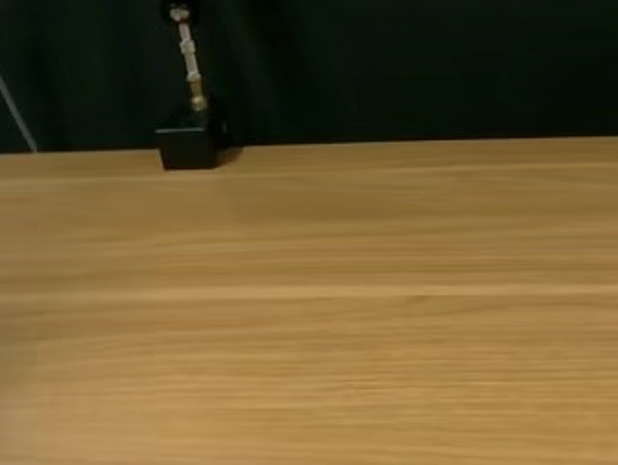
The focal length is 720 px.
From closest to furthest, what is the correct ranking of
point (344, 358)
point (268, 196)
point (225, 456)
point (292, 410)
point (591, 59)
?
point (225, 456)
point (292, 410)
point (344, 358)
point (268, 196)
point (591, 59)

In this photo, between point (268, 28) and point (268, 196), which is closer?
point (268, 196)

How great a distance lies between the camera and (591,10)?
0.648 m

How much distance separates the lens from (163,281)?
0.457 metres

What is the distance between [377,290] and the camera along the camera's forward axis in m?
0.420

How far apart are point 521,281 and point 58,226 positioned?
1.105 feet

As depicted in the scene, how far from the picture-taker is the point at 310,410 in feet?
1.098

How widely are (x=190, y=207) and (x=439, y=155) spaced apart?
0.202m

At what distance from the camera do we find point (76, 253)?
0.504 metres

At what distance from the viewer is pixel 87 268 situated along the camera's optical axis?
483 millimetres

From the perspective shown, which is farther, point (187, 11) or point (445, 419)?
point (187, 11)

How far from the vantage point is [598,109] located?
2.246 feet

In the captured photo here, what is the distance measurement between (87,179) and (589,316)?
1.383 feet

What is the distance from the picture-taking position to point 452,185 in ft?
1.751

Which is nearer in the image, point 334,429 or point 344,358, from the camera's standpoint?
point 334,429

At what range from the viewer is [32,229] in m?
0.545

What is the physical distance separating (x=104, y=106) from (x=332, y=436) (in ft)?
1.822

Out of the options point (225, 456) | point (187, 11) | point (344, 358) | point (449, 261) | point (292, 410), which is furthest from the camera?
point (187, 11)

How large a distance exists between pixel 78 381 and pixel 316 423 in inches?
5.23

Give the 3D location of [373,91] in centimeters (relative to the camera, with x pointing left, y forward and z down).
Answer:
(-6.6, 72.9, -13.9)

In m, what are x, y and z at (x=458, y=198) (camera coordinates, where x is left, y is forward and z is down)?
(-0.108, 0.514, -0.024)

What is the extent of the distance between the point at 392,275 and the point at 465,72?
33.8 centimetres

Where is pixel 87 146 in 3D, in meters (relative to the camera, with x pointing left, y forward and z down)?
(0.234, 0.804, -0.089)
